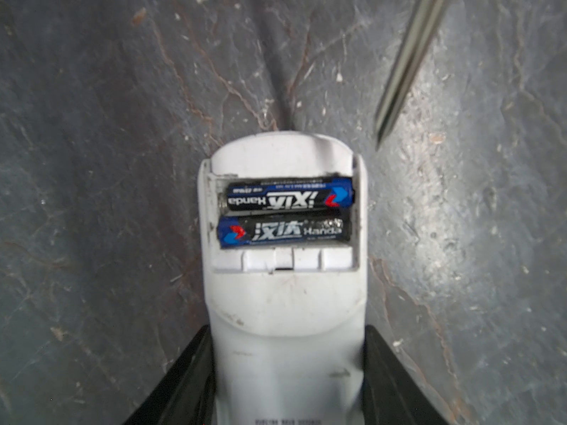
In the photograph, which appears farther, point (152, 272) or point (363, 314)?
point (152, 272)

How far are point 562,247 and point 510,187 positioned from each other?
1.20 inches

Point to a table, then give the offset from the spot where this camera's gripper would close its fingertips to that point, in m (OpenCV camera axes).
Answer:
(54, 185), offset (-0.097, -0.059, 0.005)

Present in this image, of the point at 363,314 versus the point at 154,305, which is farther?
the point at 154,305

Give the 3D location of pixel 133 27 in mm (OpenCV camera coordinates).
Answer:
(-58, -66, 91)

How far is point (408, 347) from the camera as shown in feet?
0.323

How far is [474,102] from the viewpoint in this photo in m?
0.085

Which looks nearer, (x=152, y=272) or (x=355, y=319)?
(x=355, y=319)

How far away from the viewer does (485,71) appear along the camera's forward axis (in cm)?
8.4

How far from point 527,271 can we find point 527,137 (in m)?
0.048

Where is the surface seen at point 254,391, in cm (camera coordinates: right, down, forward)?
(-0.9, 5.4, 7.9)

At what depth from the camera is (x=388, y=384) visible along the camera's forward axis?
2.63 inches

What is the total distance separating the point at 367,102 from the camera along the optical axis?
3.46 inches

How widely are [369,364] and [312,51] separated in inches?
4.14

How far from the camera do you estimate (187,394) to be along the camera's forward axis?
0.068m

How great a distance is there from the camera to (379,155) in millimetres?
90

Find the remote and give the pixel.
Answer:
[286,332]

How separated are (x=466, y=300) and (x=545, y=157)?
0.058m

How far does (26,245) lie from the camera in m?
0.105
